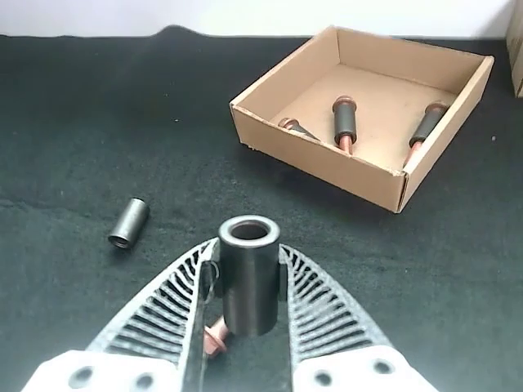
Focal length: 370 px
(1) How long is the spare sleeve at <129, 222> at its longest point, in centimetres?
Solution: 4.2
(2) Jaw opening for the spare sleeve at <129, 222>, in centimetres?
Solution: 2.0
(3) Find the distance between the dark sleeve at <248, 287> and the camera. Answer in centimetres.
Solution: 11.8
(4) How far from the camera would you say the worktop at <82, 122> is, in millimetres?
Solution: 439
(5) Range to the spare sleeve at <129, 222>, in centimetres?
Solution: 29.5
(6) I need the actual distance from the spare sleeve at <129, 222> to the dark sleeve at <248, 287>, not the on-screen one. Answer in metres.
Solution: 0.203
